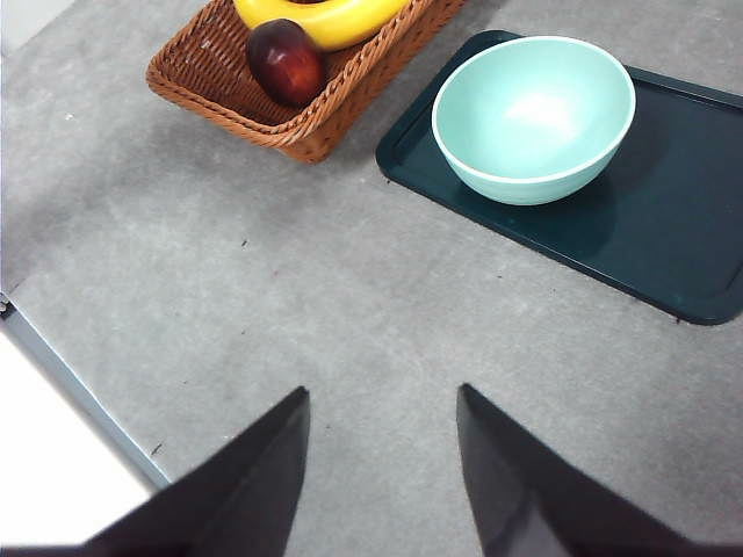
lateral/vertical alignment correction for the teal bowl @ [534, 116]
(A) right by 10.9cm / up by 4.3cm (B) right by 10.9cm / down by 4.3cm (C) left by 10.9cm / down by 4.3cm (D) left by 10.9cm / up by 4.3cm
Answer: (A)
lateral/vertical alignment correction for the wicker basket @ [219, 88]
(A) right by 14.7cm / up by 5.9cm (B) left by 14.7cm / up by 5.9cm (C) right by 14.7cm / down by 5.9cm (D) left by 14.7cm / down by 5.9cm
Answer: (B)
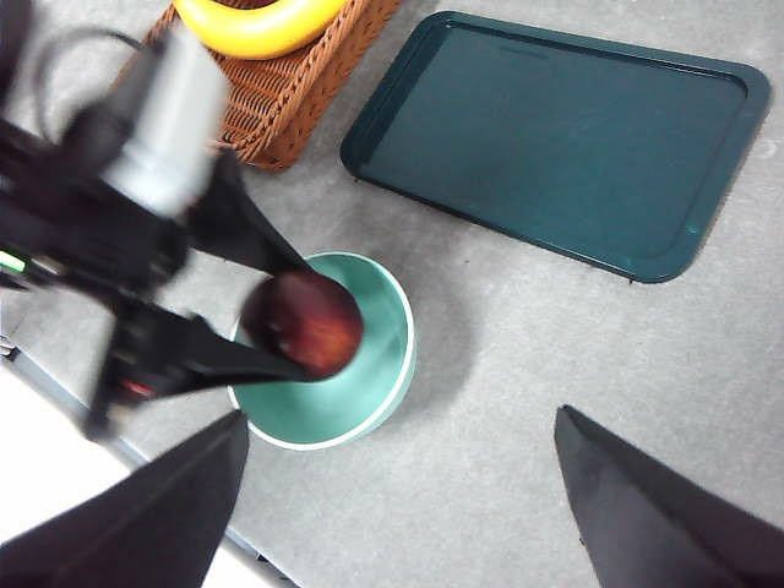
lateral/vertical alignment correction for the basket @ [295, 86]
(A) right by 7.7cm / down by 6.6cm (B) left by 7.7cm / up by 6.6cm (C) left by 7.7cm / down by 6.6cm (D) right by 7.7cm / up by 6.6cm
Answer: (B)
lateral/vertical alignment correction for the dark green tray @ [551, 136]
(A) right by 10.5cm / up by 3.4cm (B) left by 10.5cm / up by 3.4cm (C) right by 10.5cm / down by 3.4cm (D) left by 10.5cm / down by 3.4cm
Answer: (A)
